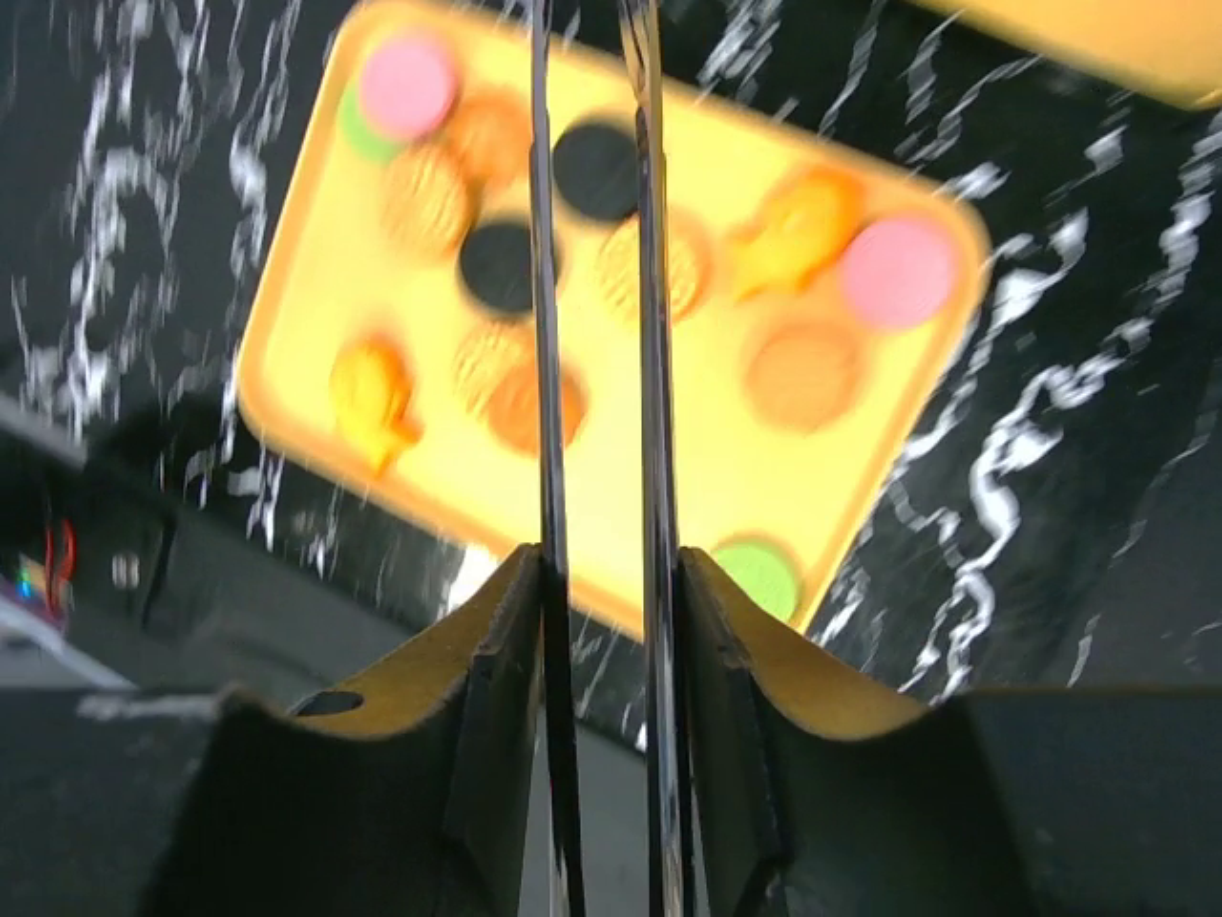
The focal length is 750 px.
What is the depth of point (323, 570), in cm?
39.7
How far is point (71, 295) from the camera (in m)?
0.416
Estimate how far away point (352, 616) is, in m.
0.394
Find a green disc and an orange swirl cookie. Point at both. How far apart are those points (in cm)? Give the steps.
Green disc: pixel (760, 572), depth ≈ 32.8 cm
Orange swirl cookie: pixel (426, 195), depth ≈ 33.8 cm
Difference across the image ≈ 22.6 cm
Depth difference = 33.8 − 32.8 = 1.0 cm
Straight-line distance = √(difference across the image² + depth difference²) = √(22.6² + 1.0²) = 22.6 cm
